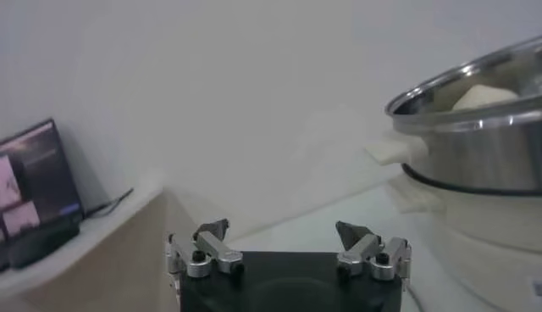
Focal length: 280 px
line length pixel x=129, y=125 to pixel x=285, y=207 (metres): 0.421
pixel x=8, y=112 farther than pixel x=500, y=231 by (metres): 0.436
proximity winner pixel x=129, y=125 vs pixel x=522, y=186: pixel x=522, y=186
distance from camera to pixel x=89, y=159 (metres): 0.691
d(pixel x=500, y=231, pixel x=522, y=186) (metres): 0.056
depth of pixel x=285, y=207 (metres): 0.670
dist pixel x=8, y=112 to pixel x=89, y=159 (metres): 0.223
